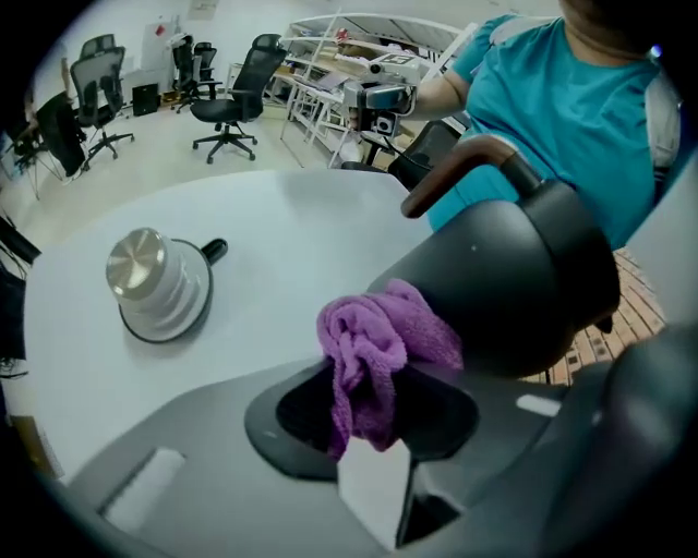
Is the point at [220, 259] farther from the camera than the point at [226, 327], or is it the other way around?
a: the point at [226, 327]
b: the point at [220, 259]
b: the point at [220, 259]
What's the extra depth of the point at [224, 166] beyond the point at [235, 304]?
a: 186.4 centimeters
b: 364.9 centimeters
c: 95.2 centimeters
c: 95.2 centimeters
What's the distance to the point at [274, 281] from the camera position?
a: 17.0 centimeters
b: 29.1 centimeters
a: 17.0 centimeters
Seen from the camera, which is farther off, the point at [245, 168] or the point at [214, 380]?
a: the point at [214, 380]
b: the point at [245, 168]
b: the point at [245, 168]
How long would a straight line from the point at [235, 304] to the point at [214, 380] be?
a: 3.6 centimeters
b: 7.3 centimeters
b: 7.3 centimeters
